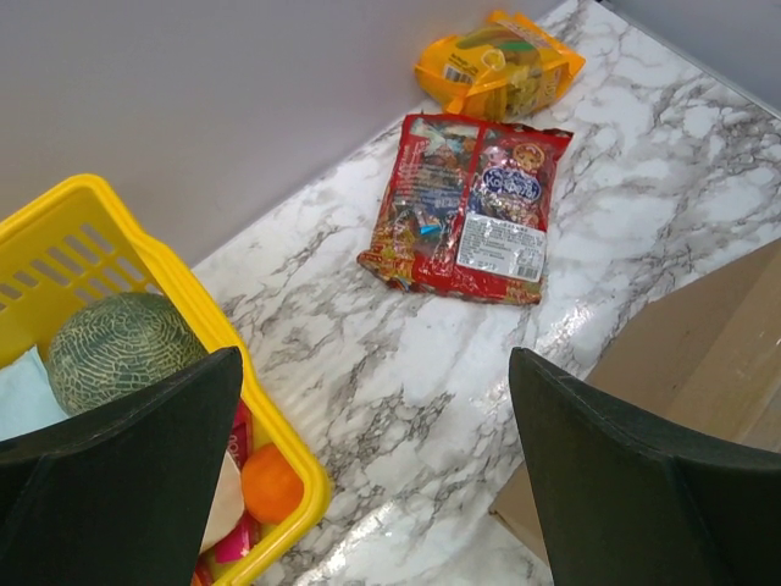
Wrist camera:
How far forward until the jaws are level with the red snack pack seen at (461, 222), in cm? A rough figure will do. roughly 33 cm
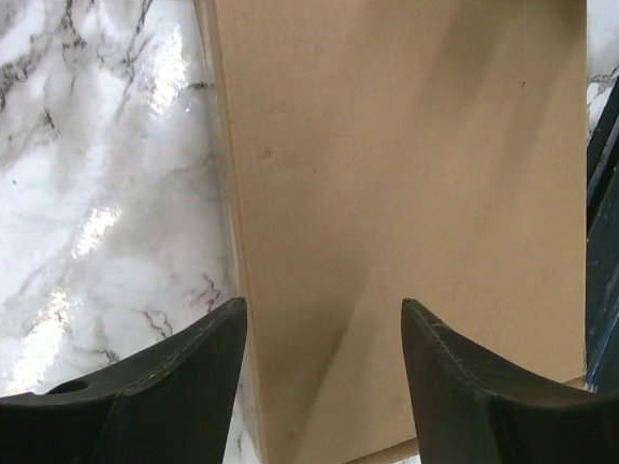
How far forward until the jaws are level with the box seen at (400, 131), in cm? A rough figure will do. roughly 7 cm
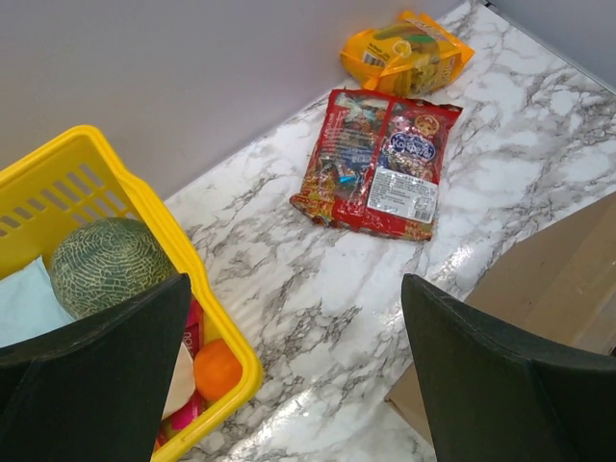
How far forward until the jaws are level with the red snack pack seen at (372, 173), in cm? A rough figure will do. roughly 34 cm
